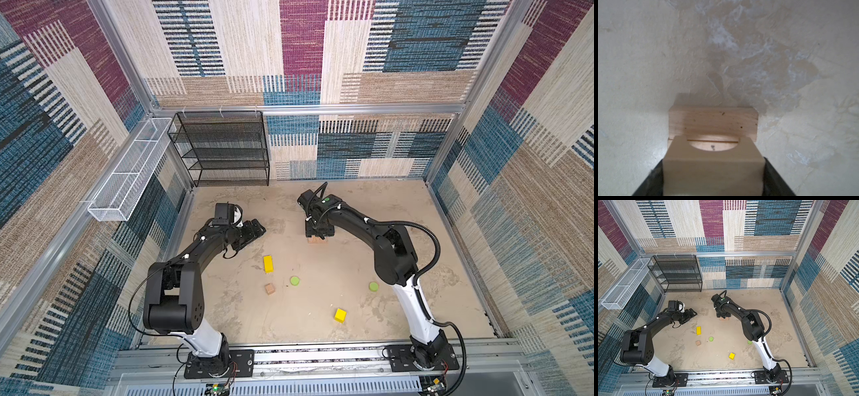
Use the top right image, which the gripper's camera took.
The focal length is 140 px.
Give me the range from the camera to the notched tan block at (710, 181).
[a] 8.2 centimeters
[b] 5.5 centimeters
a
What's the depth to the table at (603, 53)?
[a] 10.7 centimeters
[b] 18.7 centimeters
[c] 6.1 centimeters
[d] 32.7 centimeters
a
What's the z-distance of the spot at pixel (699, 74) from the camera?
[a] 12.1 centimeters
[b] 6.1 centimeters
a
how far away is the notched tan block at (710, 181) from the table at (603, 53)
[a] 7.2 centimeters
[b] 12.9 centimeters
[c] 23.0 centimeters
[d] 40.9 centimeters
b
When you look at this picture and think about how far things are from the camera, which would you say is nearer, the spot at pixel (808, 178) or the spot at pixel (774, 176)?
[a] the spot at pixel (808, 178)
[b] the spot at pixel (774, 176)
b
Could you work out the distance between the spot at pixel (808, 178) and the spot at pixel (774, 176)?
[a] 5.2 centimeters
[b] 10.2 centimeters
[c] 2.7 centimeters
b
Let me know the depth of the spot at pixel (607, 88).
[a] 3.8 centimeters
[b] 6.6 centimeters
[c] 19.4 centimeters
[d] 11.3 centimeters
d
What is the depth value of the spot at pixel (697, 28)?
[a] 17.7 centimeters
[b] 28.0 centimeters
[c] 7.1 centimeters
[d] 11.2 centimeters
d
